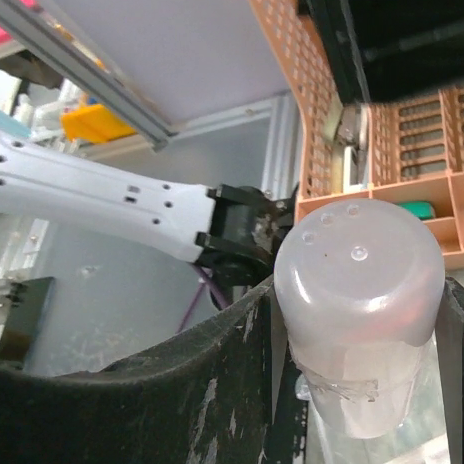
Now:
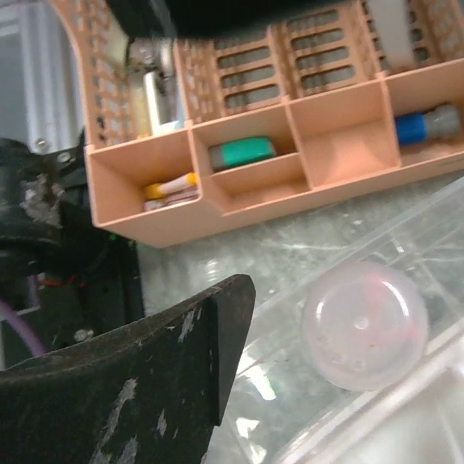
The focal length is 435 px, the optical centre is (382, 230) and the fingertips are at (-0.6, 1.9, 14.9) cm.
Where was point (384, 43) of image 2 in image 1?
out of view
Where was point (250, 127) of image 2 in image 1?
[417, 193]
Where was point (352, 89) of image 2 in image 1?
out of view
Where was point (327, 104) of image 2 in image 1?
out of view
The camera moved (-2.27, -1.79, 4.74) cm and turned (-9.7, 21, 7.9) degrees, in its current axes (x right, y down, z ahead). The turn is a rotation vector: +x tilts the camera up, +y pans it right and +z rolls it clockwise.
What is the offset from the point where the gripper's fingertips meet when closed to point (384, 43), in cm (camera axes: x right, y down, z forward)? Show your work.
Match in image 1: out of view, so can't triangulate
Depth ≈ 34.2 cm
Right of the camera = (x - centre x) · depth / focal length = (384 - 382) · 34.2 / 435 = 0.2 cm
Down from the camera = (y - centre y) · depth / focal length = (43 - 230) · 34.2 / 435 = -14.7 cm
From the fingertips = (right, down, depth) - fingertips = (0.2, -14.7, 34.2) - (-0.6, 1.9, 14.9) = (0.8, -16.6, 19.3) cm
Between the fingers? no
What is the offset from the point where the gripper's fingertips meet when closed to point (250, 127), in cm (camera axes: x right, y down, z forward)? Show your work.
Match in image 1: (417, 193)
Lens distortion: small
Corrected for the turn = (417, 193) rotated by (9.7, -21, -7.9) degrees = (241, 120)
Disparity in x = 241 - 250 = -9 px, too small to triangulate
Depth ≈ 36.7 cm
Right of the camera = (x - centre x) · depth / focal length = (250 - 382) · 36.7 / 435 = -11.1 cm
Down from the camera = (y - centre y) · depth / focal length = (127 - 230) · 36.7 / 435 = -8.7 cm
From the fingertips = (right, down, depth) - fingertips = (-11.1, -8.7, 36.7) - (-0.6, 1.9, 14.9) = (-10.5, -10.6, 21.8) cm
Between the fingers? no
